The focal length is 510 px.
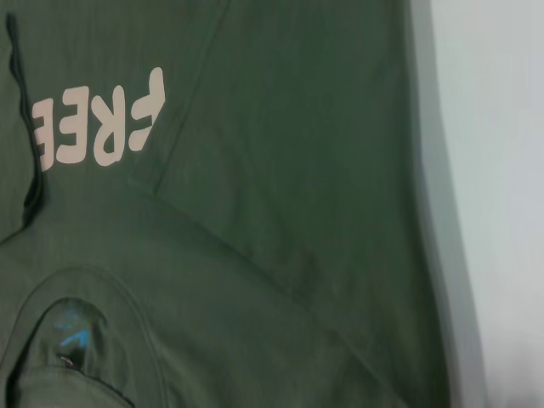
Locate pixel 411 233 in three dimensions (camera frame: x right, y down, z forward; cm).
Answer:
(5.5, 1.1, 21.2)

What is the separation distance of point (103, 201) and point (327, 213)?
0.565 ft

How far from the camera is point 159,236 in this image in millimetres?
302

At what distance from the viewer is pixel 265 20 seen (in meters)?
0.267

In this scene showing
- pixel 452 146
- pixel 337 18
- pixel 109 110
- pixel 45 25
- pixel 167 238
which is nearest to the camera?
pixel 452 146

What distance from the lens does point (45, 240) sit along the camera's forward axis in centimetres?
37.4

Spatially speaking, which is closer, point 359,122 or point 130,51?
point 359,122

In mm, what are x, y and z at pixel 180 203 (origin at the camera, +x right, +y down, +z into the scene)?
(-55, -1, 294)

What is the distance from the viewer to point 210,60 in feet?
0.952

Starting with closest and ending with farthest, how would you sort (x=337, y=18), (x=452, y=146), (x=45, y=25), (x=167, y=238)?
1. (x=452, y=146)
2. (x=337, y=18)
3. (x=167, y=238)
4. (x=45, y=25)

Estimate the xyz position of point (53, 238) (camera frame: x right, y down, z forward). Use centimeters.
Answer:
(-15.8, 2.3, 36.8)

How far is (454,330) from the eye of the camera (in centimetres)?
20.0

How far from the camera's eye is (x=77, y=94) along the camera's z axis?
0.367m

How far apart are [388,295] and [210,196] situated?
114mm

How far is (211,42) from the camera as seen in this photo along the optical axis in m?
0.291

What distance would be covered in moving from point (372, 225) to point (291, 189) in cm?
4.7

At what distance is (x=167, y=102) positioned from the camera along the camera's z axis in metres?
0.309

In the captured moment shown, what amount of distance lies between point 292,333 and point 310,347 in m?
0.011

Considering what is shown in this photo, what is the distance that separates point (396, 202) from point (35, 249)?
282mm

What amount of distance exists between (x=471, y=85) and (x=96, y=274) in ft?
0.816

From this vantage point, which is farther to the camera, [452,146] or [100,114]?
[100,114]

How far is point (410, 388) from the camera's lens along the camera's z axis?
20.7cm
